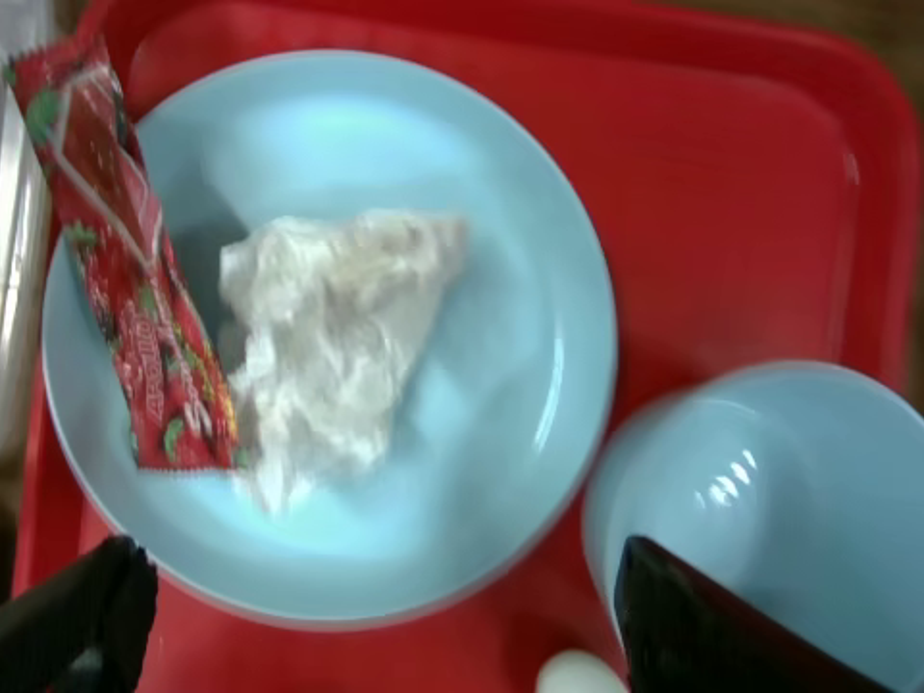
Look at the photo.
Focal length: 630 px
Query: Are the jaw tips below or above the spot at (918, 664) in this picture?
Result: above
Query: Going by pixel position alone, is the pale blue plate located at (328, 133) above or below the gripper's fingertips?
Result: above
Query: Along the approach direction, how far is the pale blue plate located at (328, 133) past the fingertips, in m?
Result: 0.159
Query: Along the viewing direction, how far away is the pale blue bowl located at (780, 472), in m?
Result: 0.233
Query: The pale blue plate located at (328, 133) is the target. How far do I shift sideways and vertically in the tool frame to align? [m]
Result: 0.020 to the left, 0.043 up
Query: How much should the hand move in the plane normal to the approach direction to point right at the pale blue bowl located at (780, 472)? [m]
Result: 0.149 to the right, 0.073 down
